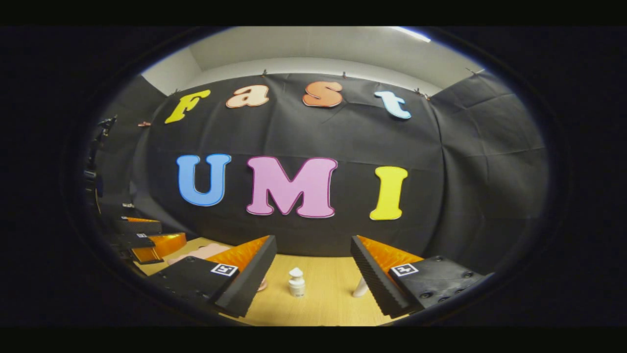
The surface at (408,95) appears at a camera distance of 56.3 cm.
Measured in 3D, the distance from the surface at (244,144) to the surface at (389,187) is 67.0 cm.
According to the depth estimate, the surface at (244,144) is 56.8 cm from the camera.
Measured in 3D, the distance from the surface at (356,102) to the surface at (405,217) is 68.2 cm.
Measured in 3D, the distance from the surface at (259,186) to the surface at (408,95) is 103.5 cm.
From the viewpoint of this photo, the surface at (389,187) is 59.4 cm away.
